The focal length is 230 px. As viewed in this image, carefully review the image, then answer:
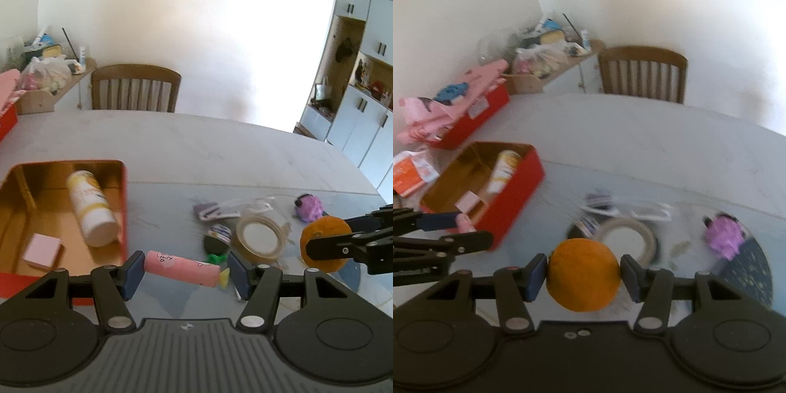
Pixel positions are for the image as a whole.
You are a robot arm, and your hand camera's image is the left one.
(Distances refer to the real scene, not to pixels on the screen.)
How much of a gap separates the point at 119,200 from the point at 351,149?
2610 millimetres

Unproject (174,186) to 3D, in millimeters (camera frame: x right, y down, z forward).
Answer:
(-37, -17, 379)

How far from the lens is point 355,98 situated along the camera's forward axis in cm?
189.5

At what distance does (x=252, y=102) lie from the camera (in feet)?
4.158

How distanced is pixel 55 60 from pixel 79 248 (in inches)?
27.10

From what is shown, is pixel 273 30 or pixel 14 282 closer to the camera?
pixel 14 282

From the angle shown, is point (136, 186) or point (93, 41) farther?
point (93, 41)

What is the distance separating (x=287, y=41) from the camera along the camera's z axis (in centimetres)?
100.0

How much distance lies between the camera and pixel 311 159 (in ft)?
1.877

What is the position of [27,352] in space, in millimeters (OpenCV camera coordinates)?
(-43, 41, 35)

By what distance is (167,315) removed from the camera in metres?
0.219

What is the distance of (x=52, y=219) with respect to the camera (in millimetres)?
277

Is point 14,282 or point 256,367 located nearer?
point 256,367

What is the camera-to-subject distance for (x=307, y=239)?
17.2 centimetres

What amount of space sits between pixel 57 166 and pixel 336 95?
333.6cm

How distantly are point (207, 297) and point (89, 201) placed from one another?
180mm

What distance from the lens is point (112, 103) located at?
3.467ft
